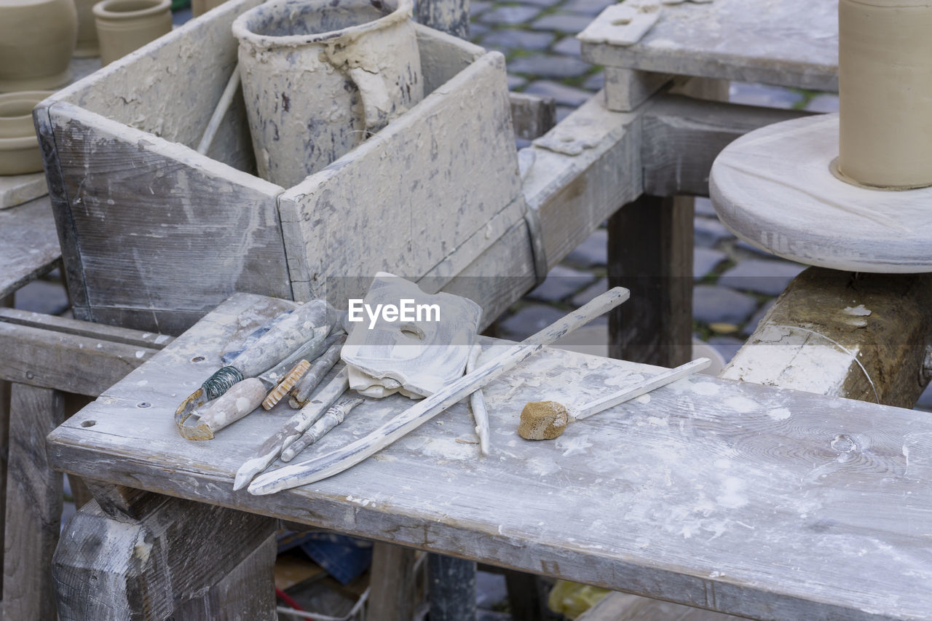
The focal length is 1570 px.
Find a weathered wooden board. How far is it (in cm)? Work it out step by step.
Pixel: (411, 192)
Edges: (293, 282), (510, 116)
Apparent size = √((510 - 293)² + (282 - 116)²) = 273 px
True size ≈ 25.7 cm
Distance = focal length · true size / apparent size = 1570 · 25.7 / 273 = 147.8 cm
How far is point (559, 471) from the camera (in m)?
1.176
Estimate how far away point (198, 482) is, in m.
1.195
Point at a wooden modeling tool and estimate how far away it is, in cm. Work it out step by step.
Pixel: (431, 402)
Edges: (257, 494), (626, 293)
Apparent size = √((626 - 257)² + (494 - 293)²) = 420 px
True size ≈ 32.6 cm
Distance = focal length · true size / apparent size = 1570 · 32.6 / 420 = 121.9 cm
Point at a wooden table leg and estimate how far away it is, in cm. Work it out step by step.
Pixel: (652, 279)
Edges: (652, 196), (652, 364)
Apparent size = 364 - 196 = 168 px
True size ≈ 23.7 cm
Distance = focal length · true size / apparent size = 1570 · 23.7 / 168 = 221.5 cm
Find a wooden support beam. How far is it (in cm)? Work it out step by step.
Pixel: (166, 563)
Edges: (52, 567), (272, 561)
Apparent size = √((272 - 52)² + (567 - 561)²) = 220 px
True size ≈ 18.0 cm
Distance = focal length · true size / apparent size = 1570 · 18.0 / 220 = 128.5 cm
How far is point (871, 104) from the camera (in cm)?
140.1
